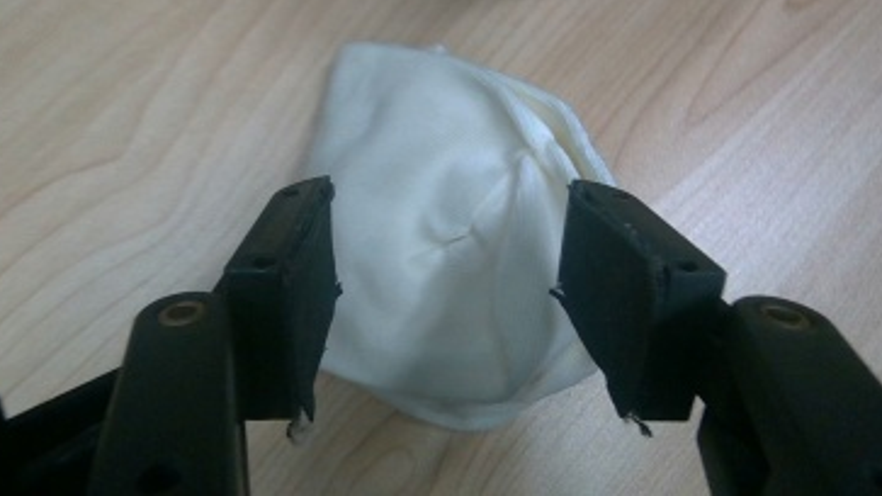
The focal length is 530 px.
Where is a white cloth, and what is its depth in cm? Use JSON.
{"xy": [441, 295], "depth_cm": 12.2}
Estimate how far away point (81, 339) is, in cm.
14.7
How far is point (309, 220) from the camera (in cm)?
8.8
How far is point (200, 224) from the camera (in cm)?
15.2
